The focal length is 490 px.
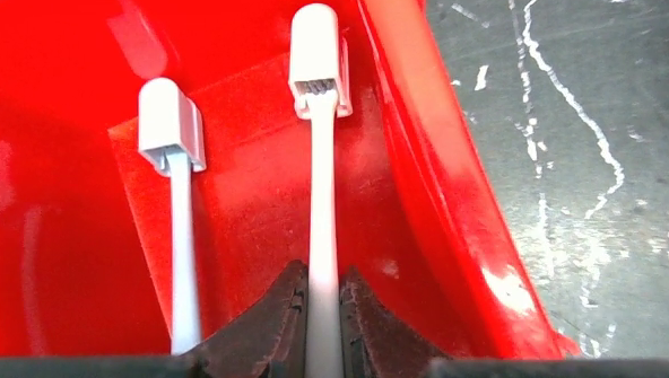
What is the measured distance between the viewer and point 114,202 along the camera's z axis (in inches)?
6.62

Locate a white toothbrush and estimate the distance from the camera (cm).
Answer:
(319, 156), 14.2 cm

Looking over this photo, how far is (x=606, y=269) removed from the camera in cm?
15.3

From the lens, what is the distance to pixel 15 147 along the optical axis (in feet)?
0.437

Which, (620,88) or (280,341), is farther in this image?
(620,88)

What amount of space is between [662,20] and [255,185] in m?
0.144

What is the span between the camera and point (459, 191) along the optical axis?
8.7 centimetres

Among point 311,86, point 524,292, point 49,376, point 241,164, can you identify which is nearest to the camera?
point 49,376

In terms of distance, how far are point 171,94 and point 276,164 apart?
0.041m

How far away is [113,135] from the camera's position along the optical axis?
0.589ft

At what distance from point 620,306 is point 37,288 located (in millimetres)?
169

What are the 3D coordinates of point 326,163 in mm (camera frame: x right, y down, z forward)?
(-2, -7, 141)

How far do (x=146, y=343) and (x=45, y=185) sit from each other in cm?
5.7

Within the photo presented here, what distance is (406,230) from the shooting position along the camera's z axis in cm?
16.3

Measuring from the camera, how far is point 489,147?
6.49 inches

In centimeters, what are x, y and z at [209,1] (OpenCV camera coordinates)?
(-3.4, -5.1, 13.5)

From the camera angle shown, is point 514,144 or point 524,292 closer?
point 524,292

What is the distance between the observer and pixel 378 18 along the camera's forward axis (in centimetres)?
9.3

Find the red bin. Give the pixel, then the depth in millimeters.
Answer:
(32, 200), 132 millimeters
